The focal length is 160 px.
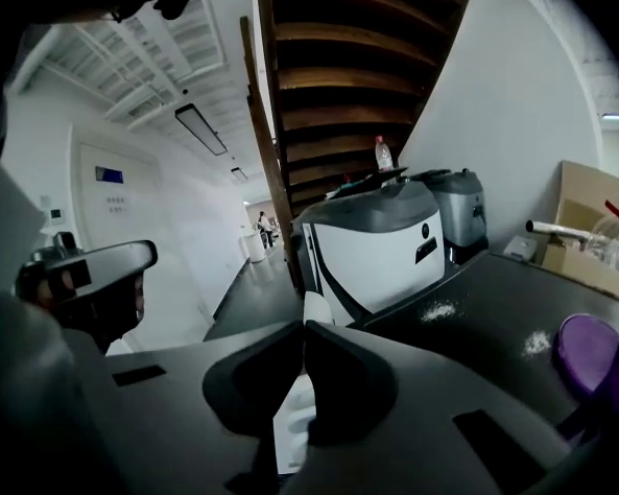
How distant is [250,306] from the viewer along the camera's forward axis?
200.6 cm

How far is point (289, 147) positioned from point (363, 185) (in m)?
0.886

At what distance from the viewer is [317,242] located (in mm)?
604

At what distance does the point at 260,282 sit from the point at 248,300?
22.10 inches

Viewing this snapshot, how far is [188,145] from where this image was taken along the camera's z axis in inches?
76.34

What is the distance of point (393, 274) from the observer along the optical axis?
44.0 cm

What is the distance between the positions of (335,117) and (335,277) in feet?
3.644

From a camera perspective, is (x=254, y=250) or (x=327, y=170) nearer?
(x=327, y=170)

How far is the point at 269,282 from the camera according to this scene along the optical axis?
8.648ft

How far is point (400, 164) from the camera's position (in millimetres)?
1487

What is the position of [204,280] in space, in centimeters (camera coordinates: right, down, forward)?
(-142.9, 45.1, 187.8)

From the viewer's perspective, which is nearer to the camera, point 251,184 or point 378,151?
point 378,151

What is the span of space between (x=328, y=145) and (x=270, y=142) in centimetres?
56.2

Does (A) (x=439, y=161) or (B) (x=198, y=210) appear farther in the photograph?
(B) (x=198, y=210)

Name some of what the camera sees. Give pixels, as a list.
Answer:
- scoop (308,304)

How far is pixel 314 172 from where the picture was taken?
4.737ft

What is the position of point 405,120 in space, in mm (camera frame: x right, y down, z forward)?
(852, -1111, 1035)

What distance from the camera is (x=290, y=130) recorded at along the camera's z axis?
912mm
